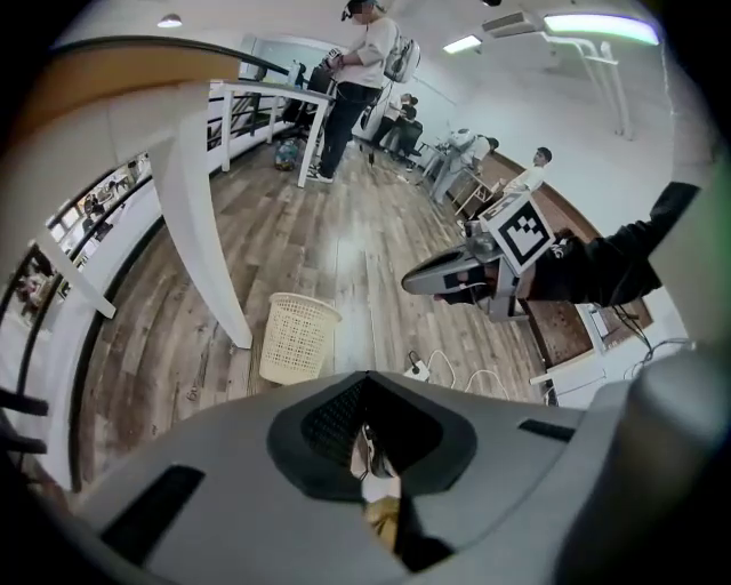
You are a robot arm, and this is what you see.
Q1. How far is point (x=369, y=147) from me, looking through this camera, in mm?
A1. The depth of point (x=369, y=147) is 3310 mm.

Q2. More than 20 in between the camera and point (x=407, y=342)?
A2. Yes.

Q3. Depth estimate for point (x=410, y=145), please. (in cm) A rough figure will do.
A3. Point (x=410, y=145) appears at a camera distance of 333 cm.

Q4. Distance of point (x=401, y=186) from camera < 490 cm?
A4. Yes.

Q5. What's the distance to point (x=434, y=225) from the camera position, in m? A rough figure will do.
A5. Point (x=434, y=225) has a depth from the camera of 1.98 m.

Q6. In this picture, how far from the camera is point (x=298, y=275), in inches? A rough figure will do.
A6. Seen from the camera, point (x=298, y=275) lies at a depth of 33 in.

